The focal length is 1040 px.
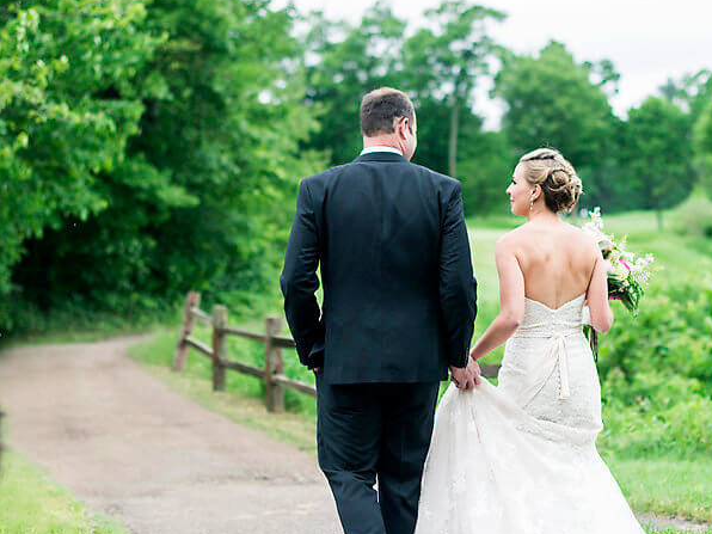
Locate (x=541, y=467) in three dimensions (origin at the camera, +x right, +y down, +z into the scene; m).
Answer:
(0.75, 0.82, 4.18)

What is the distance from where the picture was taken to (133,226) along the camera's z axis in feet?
76.4

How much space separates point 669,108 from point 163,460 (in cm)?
4073

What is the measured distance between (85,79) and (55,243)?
10.1 m

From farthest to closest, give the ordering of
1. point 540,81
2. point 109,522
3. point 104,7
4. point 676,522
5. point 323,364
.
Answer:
1. point 540,81
2. point 104,7
3. point 109,522
4. point 676,522
5. point 323,364

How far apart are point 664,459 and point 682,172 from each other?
1742 inches

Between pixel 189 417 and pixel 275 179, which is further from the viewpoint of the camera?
pixel 275 179

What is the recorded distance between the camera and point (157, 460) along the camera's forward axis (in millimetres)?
10825

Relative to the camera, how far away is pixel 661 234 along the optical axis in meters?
39.9

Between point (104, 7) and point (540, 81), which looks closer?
point (104, 7)

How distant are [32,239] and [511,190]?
841 inches

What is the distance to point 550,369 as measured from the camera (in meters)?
4.29

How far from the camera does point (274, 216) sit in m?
27.9

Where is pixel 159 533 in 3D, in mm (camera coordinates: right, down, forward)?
(-1340, 1822, 7155)

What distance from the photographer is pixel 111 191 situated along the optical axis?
913 inches

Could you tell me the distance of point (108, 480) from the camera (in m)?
9.94

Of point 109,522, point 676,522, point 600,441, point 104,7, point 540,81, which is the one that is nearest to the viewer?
point 676,522

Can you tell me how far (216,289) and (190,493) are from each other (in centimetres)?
1634

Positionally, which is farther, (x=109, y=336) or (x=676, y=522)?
(x=109, y=336)

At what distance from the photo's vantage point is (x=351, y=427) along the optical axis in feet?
13.5

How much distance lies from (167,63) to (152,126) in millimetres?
1423

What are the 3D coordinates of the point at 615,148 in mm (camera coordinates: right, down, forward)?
(8964, -4078, 35600)

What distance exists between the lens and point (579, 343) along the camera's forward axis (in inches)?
172
